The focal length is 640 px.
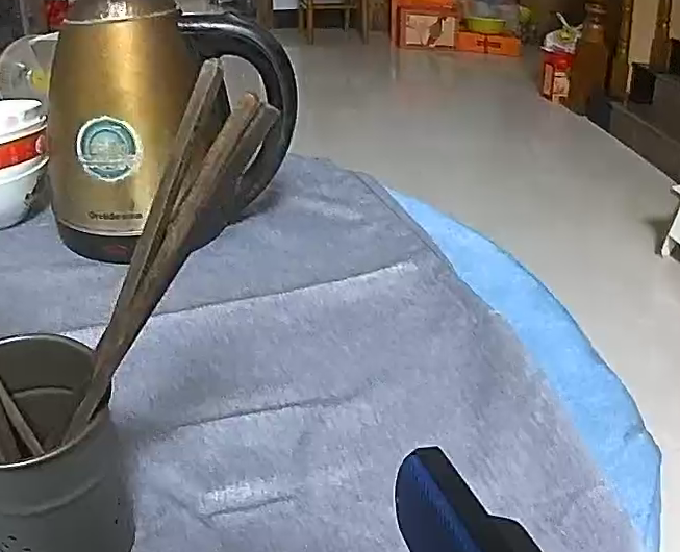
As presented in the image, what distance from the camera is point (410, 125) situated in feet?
8.707

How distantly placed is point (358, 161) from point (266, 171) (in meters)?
1.793

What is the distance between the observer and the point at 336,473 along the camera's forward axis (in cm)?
33.6

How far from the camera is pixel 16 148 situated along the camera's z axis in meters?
0.495

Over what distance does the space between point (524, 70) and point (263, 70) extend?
3.595m

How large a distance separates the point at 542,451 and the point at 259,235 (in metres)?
0.310

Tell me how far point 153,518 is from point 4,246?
33.3 centimetres

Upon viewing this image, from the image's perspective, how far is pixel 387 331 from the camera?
445 millimetres

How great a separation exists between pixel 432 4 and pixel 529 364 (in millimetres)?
3942

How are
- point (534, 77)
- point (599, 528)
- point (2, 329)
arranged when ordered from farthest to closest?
point (534, 77)
point (2, 329)
point (599, 528)

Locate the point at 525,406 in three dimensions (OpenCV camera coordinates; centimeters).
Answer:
(11.3, 7.6, 36.6)

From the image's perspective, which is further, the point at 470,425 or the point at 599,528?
the point at 470,425

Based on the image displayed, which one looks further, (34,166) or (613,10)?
(613,10)

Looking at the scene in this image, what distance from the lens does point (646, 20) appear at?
2709mm

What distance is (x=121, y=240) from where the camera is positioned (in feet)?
1.602

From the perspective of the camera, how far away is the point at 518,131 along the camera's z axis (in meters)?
2.689

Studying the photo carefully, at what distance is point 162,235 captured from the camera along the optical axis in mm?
213

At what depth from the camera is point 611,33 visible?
278.1 centimetres

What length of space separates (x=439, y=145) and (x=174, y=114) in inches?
83.57

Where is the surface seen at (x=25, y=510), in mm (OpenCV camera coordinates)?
(-117, 92, 213)

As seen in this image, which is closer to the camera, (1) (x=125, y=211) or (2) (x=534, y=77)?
(1) (x=125, y=211)

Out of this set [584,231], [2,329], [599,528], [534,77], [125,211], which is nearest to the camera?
[599,528]

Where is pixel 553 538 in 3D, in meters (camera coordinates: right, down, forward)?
(0.117, 0.132, 0.301)
